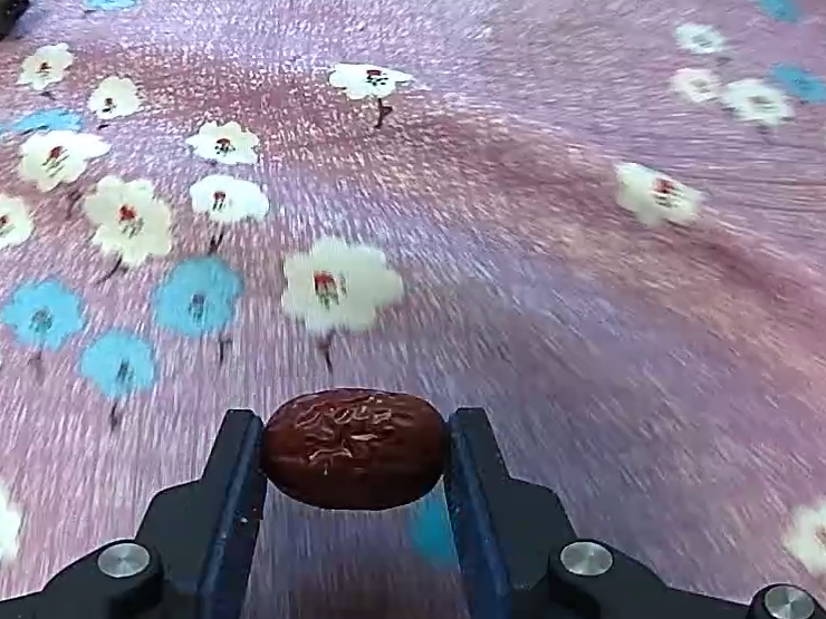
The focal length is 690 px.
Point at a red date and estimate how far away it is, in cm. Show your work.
Pixel: (353, 451)
Endpoints: (354, 388), (354, 511)
Span in the image = 511 − 388 = 123 px
Physical span ≈ 2.1 cm
Depth = focal length × physical span ÷ span in the image = 690 × 2.1 ÷ 123 = 11.8 cm
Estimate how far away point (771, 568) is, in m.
0.123
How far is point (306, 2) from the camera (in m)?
0.229
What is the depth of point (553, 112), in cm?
19.6
